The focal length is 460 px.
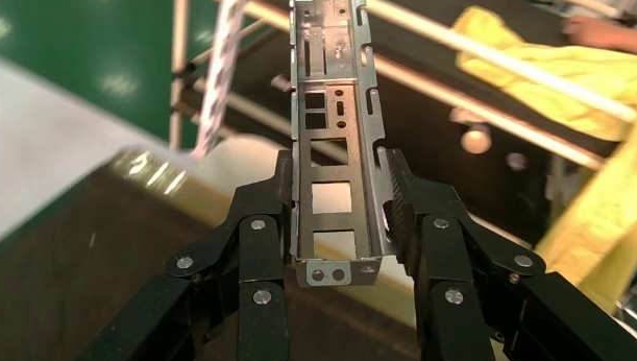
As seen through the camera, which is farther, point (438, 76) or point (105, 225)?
point (438, 76)

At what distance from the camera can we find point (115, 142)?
1.936 ft

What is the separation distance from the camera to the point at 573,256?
0.89 m

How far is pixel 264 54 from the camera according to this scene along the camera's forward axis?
1.44m

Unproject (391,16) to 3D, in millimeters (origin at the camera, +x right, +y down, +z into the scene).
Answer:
(157, -354, 964)

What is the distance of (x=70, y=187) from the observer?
444 millimetres

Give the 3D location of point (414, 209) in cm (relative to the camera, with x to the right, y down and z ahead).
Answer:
(2.6, 0.8, 12.4)

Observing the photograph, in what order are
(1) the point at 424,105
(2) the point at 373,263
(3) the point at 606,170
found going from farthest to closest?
(1) the point at 424,105, (3) the point at 606,170, (2) the point at 373,263

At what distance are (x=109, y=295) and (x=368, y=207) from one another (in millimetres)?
302

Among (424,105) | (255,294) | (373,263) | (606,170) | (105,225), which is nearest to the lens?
(255,294)

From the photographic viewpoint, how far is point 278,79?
1381 mm

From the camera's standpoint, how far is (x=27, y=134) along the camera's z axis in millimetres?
562

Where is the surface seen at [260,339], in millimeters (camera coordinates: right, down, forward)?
(-11, 29, 85)

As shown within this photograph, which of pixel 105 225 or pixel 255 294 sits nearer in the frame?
pixel 255 294

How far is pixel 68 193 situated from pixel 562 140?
2.770 feet

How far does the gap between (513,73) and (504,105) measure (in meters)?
0.07

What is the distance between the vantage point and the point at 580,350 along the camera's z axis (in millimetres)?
87

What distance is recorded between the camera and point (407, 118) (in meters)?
1.36

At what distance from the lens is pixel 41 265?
0.38 metres

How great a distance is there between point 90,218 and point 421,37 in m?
0.79

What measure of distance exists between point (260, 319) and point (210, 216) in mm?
374

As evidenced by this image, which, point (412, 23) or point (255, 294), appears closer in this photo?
point (255, 294)

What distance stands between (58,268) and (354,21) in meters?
0.33
